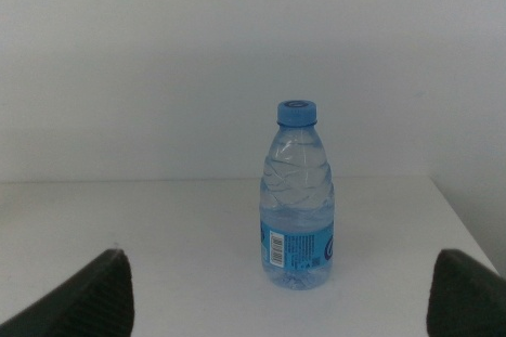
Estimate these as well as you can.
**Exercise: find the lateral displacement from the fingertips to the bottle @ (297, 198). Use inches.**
Roughly 1 inch to the right for the bottle @ (297, 198).

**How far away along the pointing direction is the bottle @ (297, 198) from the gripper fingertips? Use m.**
I'd say 0.26 meters.

